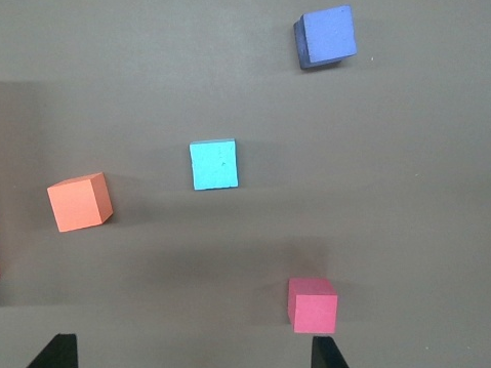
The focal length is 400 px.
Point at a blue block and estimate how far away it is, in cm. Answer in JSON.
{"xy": [324, 32], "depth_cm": 47.9}
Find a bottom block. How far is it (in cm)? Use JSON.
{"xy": [313, 295], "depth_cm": 55.3}
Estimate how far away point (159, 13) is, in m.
0.531
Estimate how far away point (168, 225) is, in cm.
59.1
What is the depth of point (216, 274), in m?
0.607
